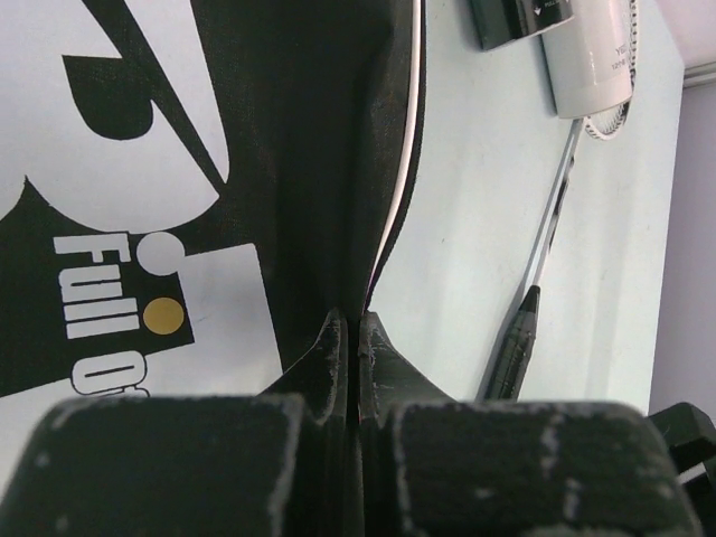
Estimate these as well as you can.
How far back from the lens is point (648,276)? I'd say 67.1 cm.
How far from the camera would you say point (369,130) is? I'd estimate 16.3 cm.
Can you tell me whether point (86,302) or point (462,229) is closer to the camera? Point (86,302) is the nearer one.
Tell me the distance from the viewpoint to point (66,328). About 16.5 cm from the camera.
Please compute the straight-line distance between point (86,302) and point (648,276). Looks like 74.8 cm.
